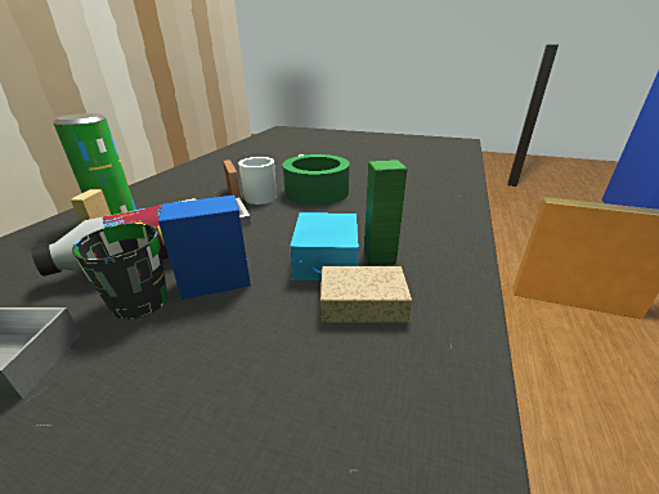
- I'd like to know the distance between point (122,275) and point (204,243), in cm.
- 6.5 cm
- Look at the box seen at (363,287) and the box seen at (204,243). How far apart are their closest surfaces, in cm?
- 7.1 cm
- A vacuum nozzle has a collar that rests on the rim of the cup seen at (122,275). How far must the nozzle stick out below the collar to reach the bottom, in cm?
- 6.0 cm
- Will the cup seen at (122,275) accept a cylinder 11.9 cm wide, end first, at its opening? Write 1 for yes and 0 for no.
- 0
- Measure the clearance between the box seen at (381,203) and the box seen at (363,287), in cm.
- 3.7 cm
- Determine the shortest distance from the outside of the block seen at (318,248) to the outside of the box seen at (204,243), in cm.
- 4.2 cm
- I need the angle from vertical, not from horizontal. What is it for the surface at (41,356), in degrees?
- 0°
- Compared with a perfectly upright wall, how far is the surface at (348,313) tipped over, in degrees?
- 0°
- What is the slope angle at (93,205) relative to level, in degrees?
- 90°
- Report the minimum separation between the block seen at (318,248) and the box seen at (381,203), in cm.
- 0.9 cm
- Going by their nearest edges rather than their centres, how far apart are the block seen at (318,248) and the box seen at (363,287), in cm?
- 0.9 cm
